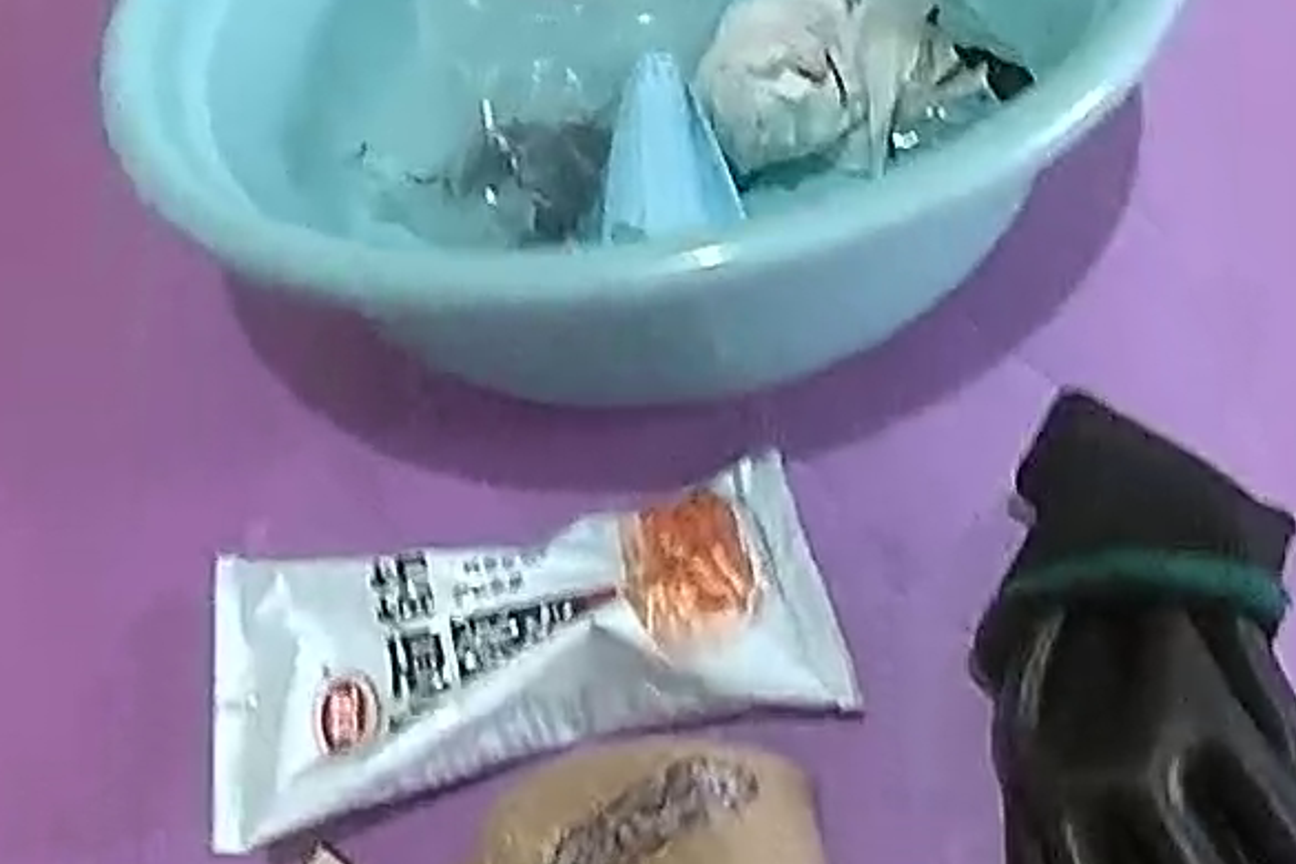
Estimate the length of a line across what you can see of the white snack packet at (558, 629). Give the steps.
True size ≈ 13.5 cm
Edges: (214, 709), (819, 569)
Size in the image = sqrt((819 - 214)^2 + (709 - 569)^2) = 621 px
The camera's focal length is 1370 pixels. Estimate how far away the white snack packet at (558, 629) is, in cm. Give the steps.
Depth = focal length * true size / size in the image = 1370 * 13.5 / 621 = 29.8 cm
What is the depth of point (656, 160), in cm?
33.1
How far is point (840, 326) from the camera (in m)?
0.304
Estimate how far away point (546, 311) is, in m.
0.237
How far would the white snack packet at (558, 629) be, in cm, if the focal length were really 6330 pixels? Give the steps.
Depth = focal length * true size / size in the image = 6330 * 13.5 / 621 = 137.6 cm
